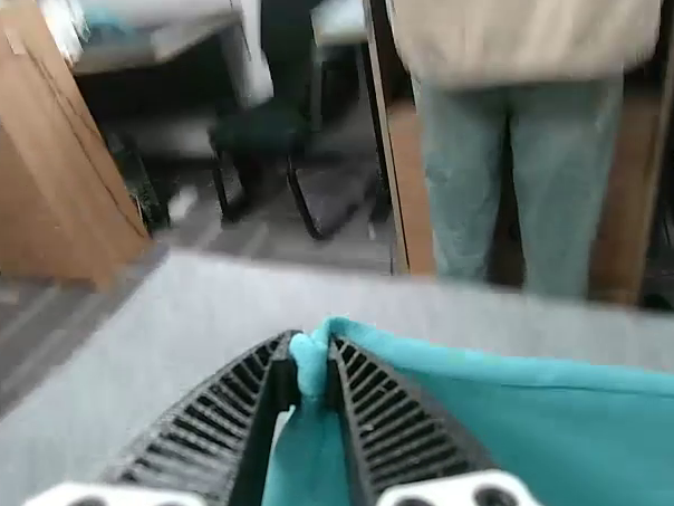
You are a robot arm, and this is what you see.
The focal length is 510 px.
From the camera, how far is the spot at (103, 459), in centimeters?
37.7
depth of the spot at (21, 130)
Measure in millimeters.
1617
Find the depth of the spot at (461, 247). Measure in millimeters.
1041
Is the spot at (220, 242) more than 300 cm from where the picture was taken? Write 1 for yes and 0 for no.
0
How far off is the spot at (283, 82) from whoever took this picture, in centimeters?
203.7
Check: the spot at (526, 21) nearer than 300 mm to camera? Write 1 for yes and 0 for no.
0
